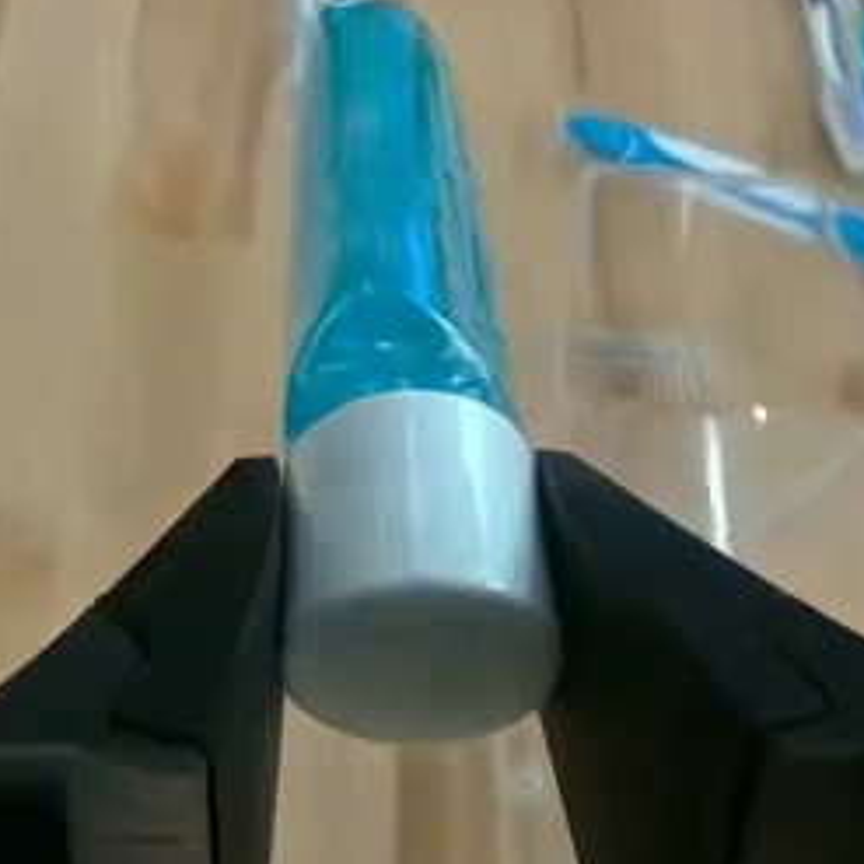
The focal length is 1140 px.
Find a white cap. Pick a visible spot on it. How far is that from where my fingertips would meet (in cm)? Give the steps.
Where the fingertips would meet: pixel (423, 516), depth ≈ 10.9 cm
White cap: pixel (425, 631), depth ≈ 8.4 cm
Ahead = object depth - fingertip depth = 8.4 - 10.9 = -2.5 cm
Right of the fingertips ≈ -0.2 cm
Down from the fingertips ≈ 0.4 cm
Distance = √(ahead² + right² + down²) = √((-2.5)² + (-0.2)² + 0.4²) = 2.5 cm
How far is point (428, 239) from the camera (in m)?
0.114
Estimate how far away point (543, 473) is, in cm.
10.0
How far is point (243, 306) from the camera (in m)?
0.323
